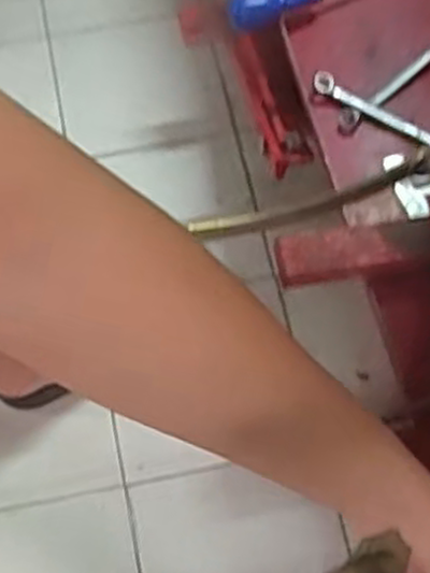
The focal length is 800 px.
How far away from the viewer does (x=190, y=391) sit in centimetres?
33.3

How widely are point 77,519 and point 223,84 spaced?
21.01 inches

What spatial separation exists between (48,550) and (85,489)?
0.067 m

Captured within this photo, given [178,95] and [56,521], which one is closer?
[56,521]

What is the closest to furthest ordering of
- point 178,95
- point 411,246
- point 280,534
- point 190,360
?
point 190,360 → point 411,246 → point 280,534 → point 178,95

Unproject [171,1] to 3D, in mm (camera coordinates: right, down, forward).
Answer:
(-54, -346, 1037)

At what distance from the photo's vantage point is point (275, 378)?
0.337m

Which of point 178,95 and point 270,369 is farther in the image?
point 178,95

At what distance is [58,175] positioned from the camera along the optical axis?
0.270 metres

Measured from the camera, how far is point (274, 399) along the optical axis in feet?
1.112

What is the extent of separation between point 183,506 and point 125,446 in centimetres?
8.3

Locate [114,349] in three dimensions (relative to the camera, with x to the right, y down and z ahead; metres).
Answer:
(-0.040, 0.025, 0.316)

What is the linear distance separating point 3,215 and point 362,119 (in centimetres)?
54.1

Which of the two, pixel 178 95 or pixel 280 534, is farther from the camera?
pixel 178 95

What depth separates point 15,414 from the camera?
2.603ft

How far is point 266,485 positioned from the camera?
762 mm

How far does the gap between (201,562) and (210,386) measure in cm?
45.3

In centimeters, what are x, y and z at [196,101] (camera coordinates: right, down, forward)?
(-2.3, -22.0, 100.0)

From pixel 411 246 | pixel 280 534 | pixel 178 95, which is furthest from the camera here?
pixel 178 95

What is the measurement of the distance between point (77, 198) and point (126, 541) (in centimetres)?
53.9

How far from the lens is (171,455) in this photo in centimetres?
77.3

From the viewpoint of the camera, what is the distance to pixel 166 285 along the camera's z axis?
0.973 ft

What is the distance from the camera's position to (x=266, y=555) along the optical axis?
727mm
